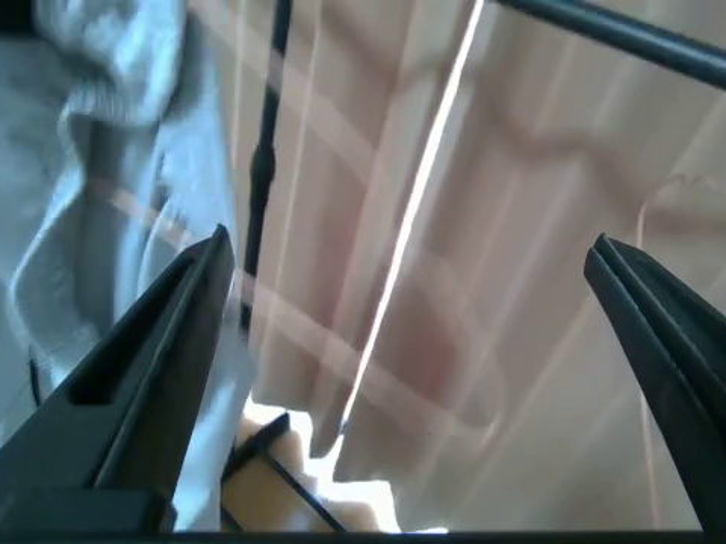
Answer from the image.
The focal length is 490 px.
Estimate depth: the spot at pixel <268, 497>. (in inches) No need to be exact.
About 44 in
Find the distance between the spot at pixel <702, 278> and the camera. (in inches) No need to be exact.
About 22 in
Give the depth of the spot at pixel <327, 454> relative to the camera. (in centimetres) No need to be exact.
About 122 cm
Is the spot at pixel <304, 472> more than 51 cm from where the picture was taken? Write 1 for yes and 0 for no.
1
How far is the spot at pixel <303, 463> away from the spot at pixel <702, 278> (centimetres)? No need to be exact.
About 94 cm
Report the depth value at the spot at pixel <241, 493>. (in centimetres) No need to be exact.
About 111 cm
